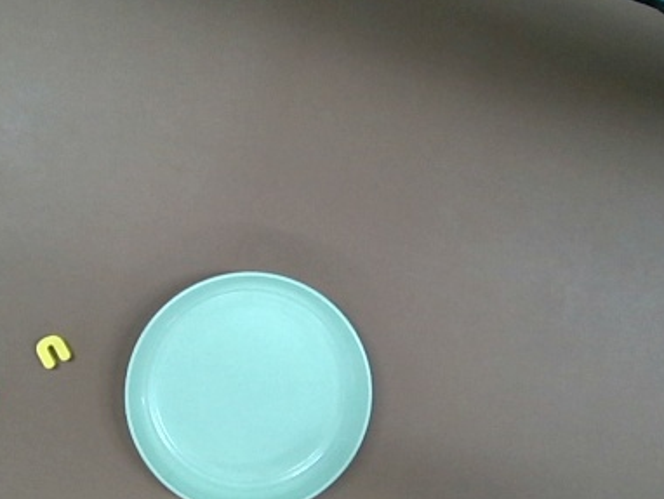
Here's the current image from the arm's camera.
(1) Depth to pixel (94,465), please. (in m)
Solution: 0.533 m
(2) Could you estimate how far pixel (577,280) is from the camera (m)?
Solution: 0.598 m
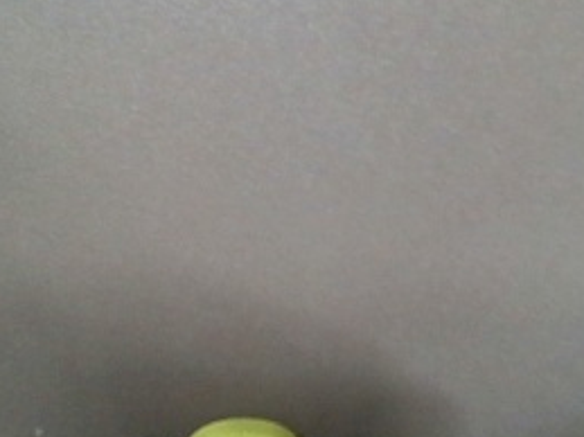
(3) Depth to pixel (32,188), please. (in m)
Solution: 0.153 m
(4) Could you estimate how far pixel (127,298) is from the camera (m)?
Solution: 0.154 m
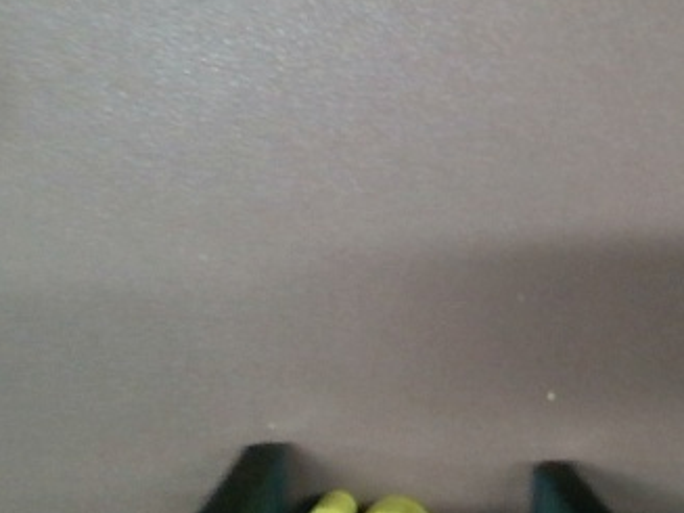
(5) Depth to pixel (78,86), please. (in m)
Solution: 0.164 m
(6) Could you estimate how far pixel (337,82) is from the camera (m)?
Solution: 0.151 m
